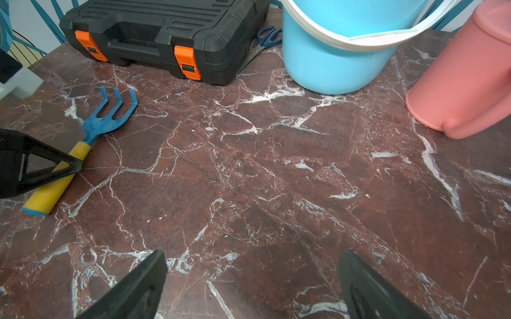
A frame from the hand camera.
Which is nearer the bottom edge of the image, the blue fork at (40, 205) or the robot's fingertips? The robot's fingertips.
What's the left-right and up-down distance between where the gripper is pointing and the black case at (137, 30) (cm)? 22.3 cm left; 13.8 cm up.
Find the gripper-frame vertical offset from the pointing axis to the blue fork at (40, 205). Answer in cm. 6.4 cm down.
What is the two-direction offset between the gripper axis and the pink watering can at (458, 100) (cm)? 26.1 cm right; 4.7 cm up.
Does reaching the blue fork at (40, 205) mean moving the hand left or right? Left.
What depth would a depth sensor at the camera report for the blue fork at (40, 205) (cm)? 22.6 cm.
